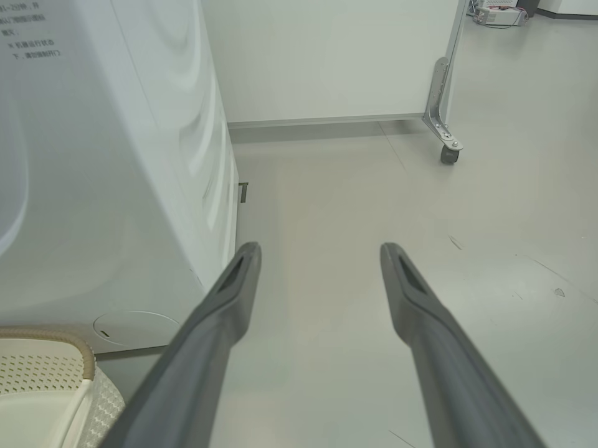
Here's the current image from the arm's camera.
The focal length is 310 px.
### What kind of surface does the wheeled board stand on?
It stands on a smooth, pale grey floor.

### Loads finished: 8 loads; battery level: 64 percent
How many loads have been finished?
8 loads have been finished.

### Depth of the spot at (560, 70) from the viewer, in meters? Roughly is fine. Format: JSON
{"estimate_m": 1.28}

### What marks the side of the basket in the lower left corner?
Rows of small holes

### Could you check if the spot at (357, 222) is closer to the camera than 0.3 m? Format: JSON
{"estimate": false}

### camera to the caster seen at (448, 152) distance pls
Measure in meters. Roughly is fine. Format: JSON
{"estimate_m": 0.77}

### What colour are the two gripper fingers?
Dark grey

